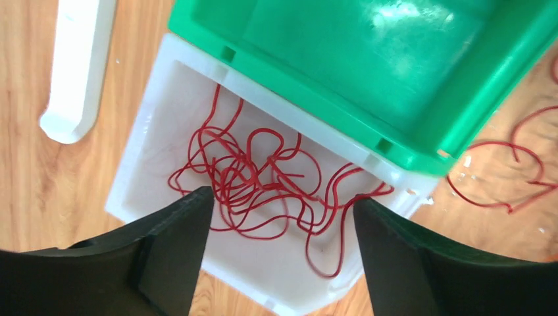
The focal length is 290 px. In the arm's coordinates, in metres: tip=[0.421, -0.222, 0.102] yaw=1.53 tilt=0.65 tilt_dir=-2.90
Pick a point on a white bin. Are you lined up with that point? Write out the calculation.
White bin: pixel (262, 266)
Where the gripper would land, going straight down: (305, 159)
Error right in the image ≈ -0.020 m
Error up in the image ≈ -0.067 m
Image right, in the arm's axes = (cos(yaw), sin(yaw)) = (cos(1.53), sin(1.53)) = (0.041, 0.999)
Image up, in the arm's axes = (-sin(yaw), cos(yaw)) = (-0.999, 0.041)
Move = error right × image right + error up × image up = -0.020 × (0.041, 0.999) + (-0.067) × (-0.999, 0.041) = (0.066, -0.023) m
New position = tip + move = (0.421, -0.222) + (0.066, -0.023) = (0.487, -0.245) m
Distance to move = √(0.066² + (-0.023)²) = 0.070 m
Lined up (within 0.02 m)? 0.070 ≥ 0.02, so no
